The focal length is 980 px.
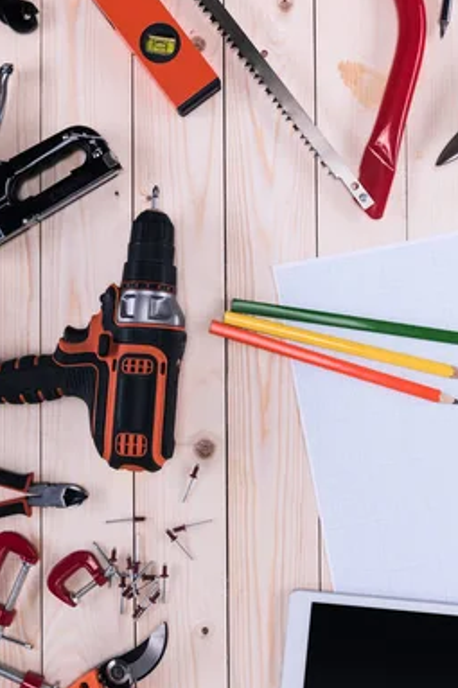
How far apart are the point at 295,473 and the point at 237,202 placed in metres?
0.33

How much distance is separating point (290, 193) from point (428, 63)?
0.23 meters

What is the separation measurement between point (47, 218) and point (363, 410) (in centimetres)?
44

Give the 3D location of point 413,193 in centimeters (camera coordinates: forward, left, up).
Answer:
(115, -22, 18)

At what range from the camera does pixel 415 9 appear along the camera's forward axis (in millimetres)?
1112

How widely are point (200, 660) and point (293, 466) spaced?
0.25m

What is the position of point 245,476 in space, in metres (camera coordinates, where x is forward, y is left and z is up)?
(1.16, -0.02, -0.16)

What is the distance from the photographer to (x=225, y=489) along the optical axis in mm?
1159

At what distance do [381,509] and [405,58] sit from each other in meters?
0.53

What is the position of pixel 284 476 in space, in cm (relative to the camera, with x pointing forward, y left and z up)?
(116, -7, -16)

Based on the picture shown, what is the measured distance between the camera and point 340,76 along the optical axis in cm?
115

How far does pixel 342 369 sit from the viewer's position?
3.65ft

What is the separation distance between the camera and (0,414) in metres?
1.17

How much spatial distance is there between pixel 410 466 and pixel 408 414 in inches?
2.4

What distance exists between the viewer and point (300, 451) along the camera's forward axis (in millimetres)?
1155

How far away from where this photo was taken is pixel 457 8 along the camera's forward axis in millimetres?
1151

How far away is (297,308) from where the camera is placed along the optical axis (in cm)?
114

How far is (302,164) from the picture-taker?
116 cm
